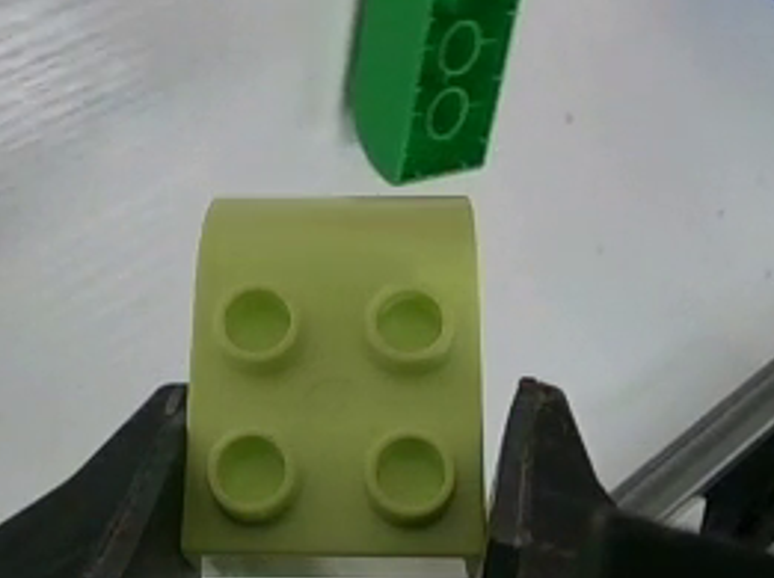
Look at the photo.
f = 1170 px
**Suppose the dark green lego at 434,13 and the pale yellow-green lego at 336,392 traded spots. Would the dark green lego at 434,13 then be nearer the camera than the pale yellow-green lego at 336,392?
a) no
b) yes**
b)

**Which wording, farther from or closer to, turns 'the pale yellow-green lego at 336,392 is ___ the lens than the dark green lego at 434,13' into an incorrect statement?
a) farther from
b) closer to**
a)

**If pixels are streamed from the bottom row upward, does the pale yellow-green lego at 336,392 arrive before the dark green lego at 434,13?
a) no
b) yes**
b)

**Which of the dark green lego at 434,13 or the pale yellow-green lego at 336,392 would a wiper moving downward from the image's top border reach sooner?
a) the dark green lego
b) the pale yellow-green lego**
a)

